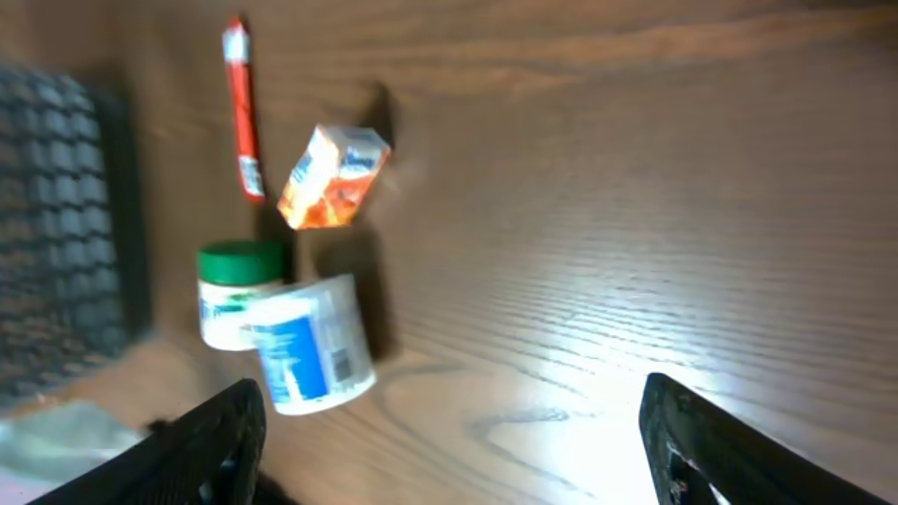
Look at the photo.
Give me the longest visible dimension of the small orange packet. Roughly 7.8 centimeters.
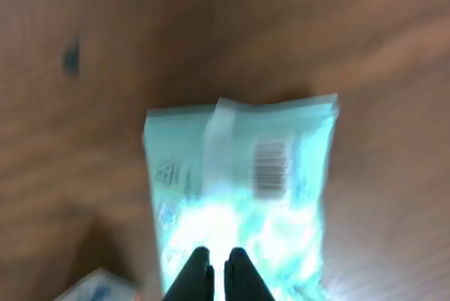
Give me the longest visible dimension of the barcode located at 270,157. Roughly 2.3 centimeters.
